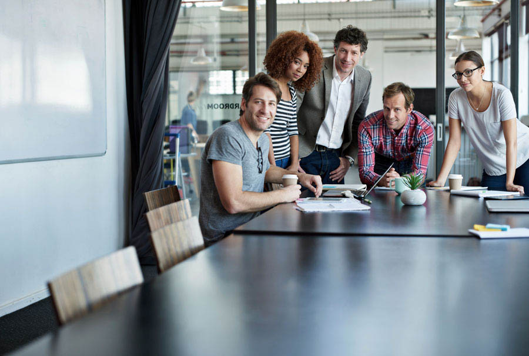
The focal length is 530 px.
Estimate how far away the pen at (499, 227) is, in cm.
169.9
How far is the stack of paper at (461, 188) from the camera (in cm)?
294.7
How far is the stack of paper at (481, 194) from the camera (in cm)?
267.0
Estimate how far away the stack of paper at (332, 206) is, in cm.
226.0
